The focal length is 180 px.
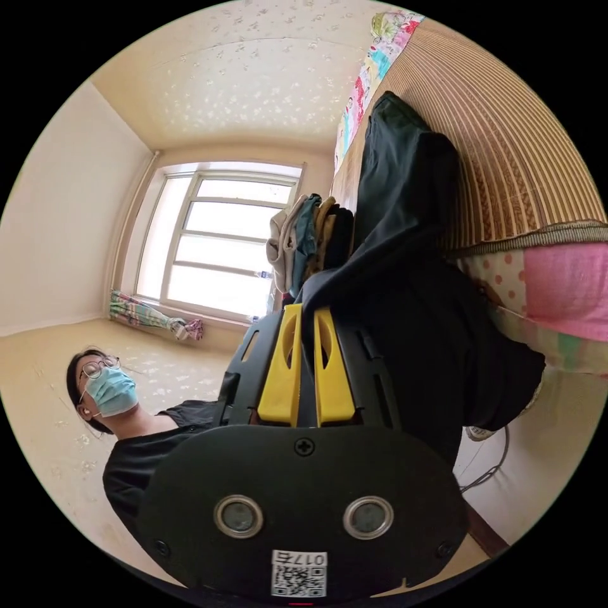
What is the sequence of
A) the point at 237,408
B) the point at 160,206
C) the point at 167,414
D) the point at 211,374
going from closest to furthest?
the point at 237,408 < the point at 167,414 < the point at 211,374 < the point at 160,206

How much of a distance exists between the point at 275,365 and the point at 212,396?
1.17 metres

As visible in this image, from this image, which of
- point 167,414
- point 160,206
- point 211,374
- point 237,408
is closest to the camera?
point 237,408

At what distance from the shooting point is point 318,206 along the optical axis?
575mm

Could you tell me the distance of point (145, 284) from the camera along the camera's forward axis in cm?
177.2

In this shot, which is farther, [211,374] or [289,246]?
[211,374]

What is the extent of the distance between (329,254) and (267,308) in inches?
52.23

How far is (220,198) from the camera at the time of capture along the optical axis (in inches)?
68.62

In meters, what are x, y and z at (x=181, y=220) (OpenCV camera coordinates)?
(-1.521, -1.099, 1.716)

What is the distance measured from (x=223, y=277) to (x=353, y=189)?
1.60 metres

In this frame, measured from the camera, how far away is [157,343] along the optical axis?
1415 mm

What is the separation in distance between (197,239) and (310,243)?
1.90 metres

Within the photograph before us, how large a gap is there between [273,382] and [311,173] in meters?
2.08

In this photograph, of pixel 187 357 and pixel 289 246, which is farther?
pixel 187 357

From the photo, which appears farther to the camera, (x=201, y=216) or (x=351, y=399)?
(x=201, y=216)

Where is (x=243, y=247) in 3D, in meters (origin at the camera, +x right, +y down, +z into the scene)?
(-0.661, -0.669, 1.787)

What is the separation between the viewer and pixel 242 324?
65.40 inches

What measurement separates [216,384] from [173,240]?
1.80 meters

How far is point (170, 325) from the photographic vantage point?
149.2 centimetres

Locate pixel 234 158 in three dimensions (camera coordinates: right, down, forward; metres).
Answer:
(-0.813, -1.747, 1.501)

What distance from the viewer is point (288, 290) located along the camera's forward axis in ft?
2.30

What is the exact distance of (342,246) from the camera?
1.845ft

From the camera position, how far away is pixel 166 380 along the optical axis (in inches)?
36.76
